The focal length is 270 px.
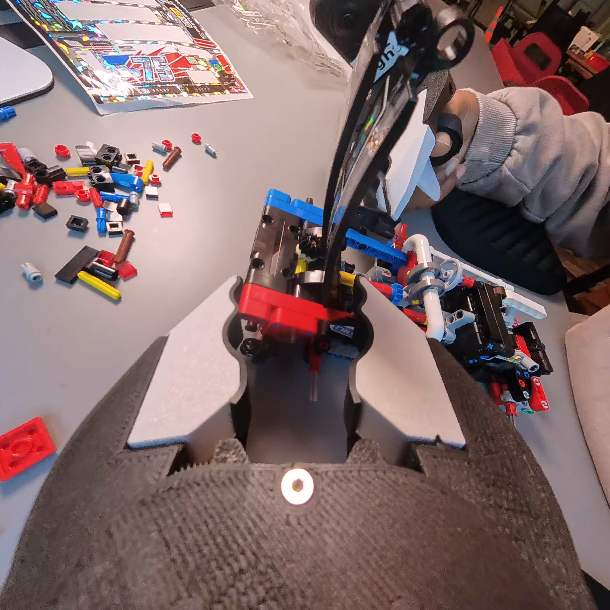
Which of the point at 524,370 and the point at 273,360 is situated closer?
the point at 273,360

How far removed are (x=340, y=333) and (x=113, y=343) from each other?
0.12 metres

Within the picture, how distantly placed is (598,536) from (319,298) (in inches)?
10.23

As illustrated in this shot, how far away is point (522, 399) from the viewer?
187mm

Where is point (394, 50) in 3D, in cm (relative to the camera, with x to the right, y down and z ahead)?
(2.4, -6.8, 7.2)

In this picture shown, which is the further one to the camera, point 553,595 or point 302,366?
point 302,366

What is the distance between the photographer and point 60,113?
0.620 ft

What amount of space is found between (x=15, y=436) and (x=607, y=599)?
303 millimetres

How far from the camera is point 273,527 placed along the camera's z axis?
45mm

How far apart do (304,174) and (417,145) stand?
119 mm

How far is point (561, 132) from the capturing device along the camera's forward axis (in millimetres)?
273

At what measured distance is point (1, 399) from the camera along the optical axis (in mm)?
110

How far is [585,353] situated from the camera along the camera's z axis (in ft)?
0.84

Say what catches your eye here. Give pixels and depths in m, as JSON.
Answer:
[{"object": "grey table", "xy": [160, 290], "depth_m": 0.157}, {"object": "lego model", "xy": [291, 260], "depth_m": 0.141}]

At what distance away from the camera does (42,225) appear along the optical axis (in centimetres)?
14.9

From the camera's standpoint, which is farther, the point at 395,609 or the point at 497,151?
the point at 497,151

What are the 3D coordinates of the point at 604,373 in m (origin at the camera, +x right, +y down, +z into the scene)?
(0.262, 0.060, 0.240)

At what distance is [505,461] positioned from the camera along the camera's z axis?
0.194 feet
